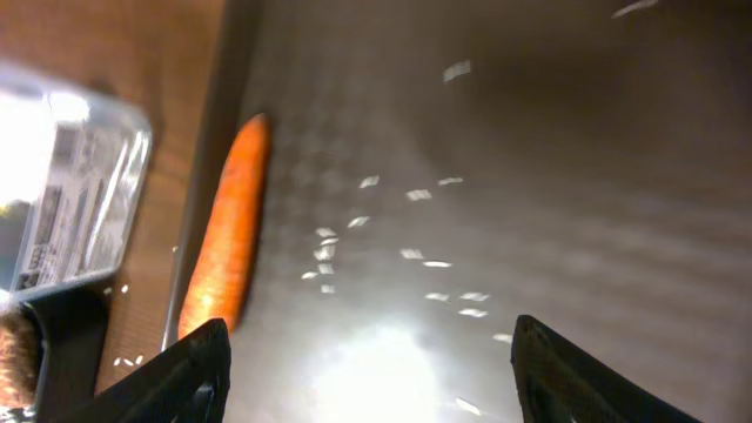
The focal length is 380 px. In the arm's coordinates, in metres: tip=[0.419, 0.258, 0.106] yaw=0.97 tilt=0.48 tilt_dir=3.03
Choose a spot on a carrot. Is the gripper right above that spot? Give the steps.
Carrot: pixel (217, 287)
Going straight down, the gripper lands at: (421, 274)
Offset right in the image ≈ -0.106 m
Offset up in the image ≈ -0.007 m
Image right, in the arm's axes = (cos(yaw), sin(yaw)) = (cos(0.97), sin(0.97)) = (0.565, 0.825)
Image up, in the arm's axes = (-sin(yaw), cos(yaw)) = (-0.825, 0.565)
Move = offset right × image right + offset up × image up = -0.106 × (0.565, 0.825) + (-0.007) × (-0.825, 0.565) = (-0.054, -0.091) m
New position = tip + move = (0.419, 0.258) + (-0.054, -0.091) = (0.365, 0.167) m
Length of the move = √((-0.054)² + (-0.091)²) = 0.106 m
Lined up (within 0.02 m)? 0.106 ≥ 0.02, so no
